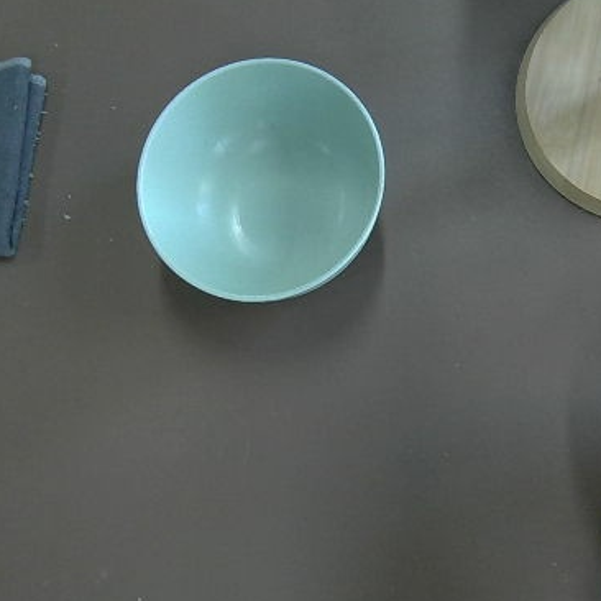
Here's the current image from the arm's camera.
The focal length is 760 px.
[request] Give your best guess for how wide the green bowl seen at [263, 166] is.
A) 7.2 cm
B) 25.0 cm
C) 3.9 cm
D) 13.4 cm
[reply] D)
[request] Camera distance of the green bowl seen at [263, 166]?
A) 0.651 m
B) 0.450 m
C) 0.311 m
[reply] B)
